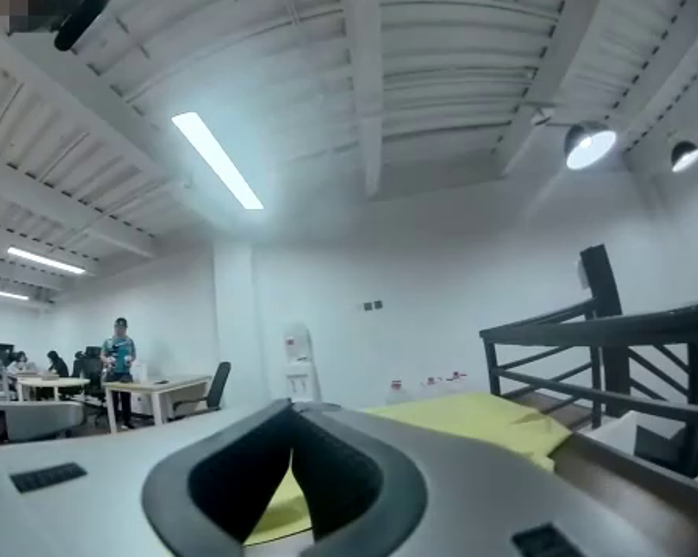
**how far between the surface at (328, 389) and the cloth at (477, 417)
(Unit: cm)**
202.0 cm.

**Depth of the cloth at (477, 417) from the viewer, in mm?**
701 mm.

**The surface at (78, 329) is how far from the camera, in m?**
2.652 m.

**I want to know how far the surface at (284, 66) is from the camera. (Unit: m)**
1.335 m.

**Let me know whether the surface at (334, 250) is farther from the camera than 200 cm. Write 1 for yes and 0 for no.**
1

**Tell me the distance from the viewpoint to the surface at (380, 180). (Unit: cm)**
287.5 cm.

